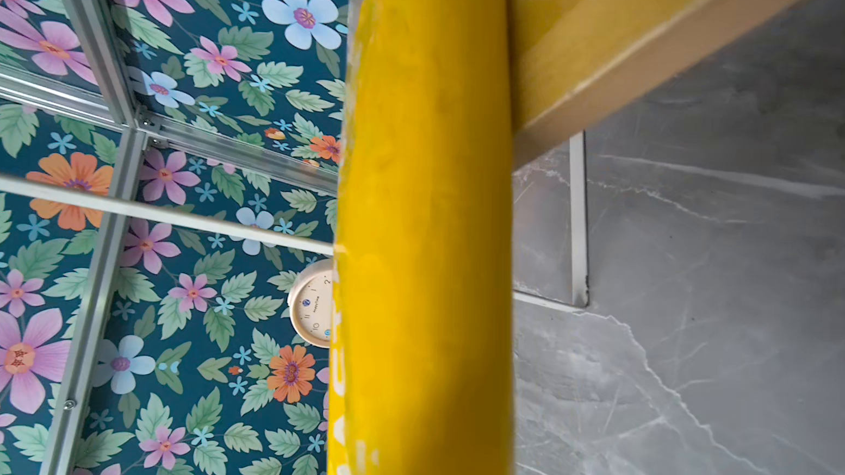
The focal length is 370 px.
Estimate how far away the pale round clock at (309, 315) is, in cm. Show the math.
True size ≈ 11.4 cm
Edge pixels: (309, 343), (310, 265)
Apparent size = √((310 − 309)² + (343 − 265)²) = 78 px
Distance from the camera = focal length × true size ÷ apparent size = 370 × 11.4 ÷ 78 = 54.1 cm
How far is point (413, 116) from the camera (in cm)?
6.8
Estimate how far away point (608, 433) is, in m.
0.22
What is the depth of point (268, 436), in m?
0.70
